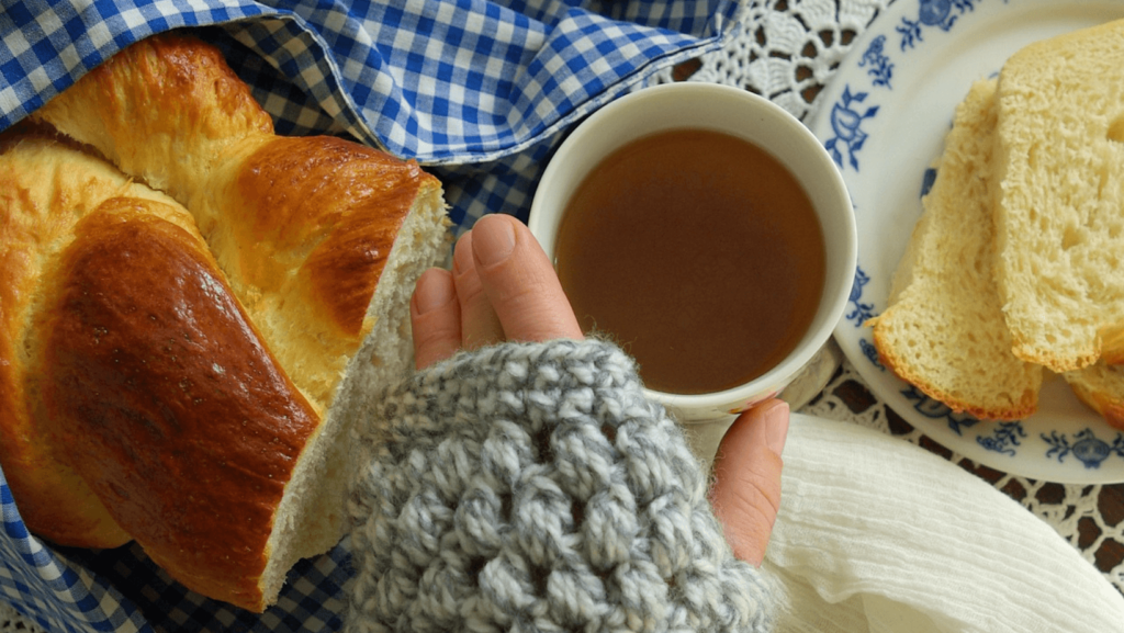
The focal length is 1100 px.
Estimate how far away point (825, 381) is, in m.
0.35
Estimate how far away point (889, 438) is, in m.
0.35
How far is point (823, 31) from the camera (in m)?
0.36
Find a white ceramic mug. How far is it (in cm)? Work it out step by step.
Position in the image: (757, 133)
Endpoints: (647, 89), (798, 372)
Size in the image = √((798 - 647)² + (372 - 89)²) = 321 px
Real size ≈ 8.9 cm
Distance from the camera = focal length × real size / size in the image = 1100 × 8.9 / 321 = 30.5 cm
